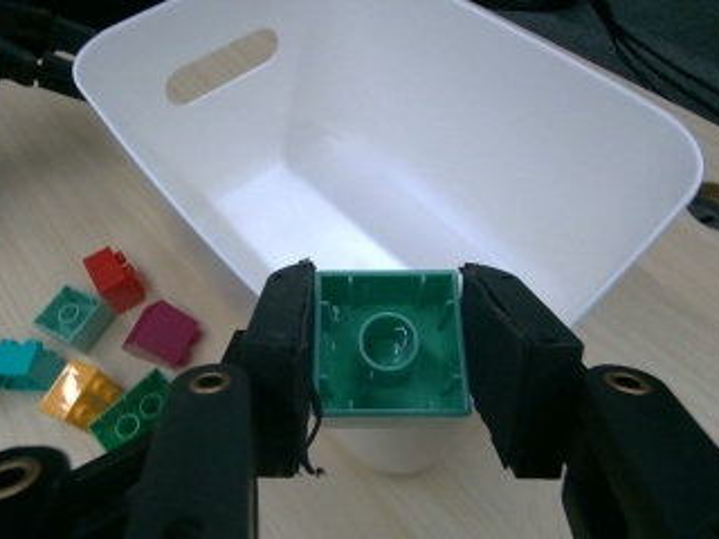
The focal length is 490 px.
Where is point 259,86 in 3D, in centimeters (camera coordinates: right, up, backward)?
(-6.9, 12.6, -33.3)

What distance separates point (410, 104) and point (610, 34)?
5.081 ft

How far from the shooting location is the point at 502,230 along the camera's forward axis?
0.327m

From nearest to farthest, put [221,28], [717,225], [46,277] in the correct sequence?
1. [221,28]
2. [46,277]
3. [717,225]

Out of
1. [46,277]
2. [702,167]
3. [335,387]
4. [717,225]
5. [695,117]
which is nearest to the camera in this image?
[335,387]

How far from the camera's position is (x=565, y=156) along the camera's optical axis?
0.258m

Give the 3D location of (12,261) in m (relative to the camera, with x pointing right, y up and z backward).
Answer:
(-0.254, 0.006, -0.348)

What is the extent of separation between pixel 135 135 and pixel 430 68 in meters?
0.180

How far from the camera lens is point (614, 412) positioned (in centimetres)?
6.3

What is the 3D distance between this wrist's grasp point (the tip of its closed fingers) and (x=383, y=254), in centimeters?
23.1

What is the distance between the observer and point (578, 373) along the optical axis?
73 millimetres

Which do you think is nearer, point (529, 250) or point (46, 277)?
point (529, 250)

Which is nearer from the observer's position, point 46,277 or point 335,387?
point 335,387

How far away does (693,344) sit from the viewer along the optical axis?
12.28 inches

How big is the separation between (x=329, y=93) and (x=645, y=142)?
22.1 centimetres

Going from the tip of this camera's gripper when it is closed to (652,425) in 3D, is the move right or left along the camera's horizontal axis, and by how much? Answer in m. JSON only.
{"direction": "right", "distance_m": 0.031}

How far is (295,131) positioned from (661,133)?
25.1cm

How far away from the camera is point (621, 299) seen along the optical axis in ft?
1.079

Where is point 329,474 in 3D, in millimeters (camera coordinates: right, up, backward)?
(-17, -114, -271)

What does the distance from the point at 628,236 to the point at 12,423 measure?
360 mm

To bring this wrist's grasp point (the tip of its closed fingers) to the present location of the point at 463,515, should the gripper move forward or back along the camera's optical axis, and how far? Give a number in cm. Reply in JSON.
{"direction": "forward", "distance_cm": 14.7}

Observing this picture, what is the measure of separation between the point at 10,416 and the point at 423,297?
30.1 centimetres

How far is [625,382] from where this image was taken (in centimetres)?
7.0

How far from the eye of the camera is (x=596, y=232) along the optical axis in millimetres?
262

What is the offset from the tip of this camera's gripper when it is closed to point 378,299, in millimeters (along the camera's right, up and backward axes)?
(-1, 0, 5)

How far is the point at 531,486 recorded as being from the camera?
0.268 m

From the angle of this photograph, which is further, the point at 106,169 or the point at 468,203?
the point at 106,169
